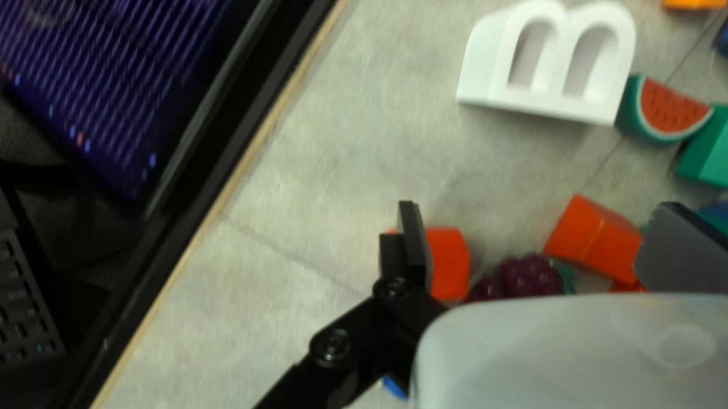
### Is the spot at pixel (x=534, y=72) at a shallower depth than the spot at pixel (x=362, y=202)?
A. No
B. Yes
B

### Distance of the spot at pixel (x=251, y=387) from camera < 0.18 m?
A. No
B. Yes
A

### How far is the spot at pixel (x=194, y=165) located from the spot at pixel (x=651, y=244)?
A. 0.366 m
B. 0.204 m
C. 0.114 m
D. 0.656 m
B

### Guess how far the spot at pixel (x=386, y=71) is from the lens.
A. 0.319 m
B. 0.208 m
B

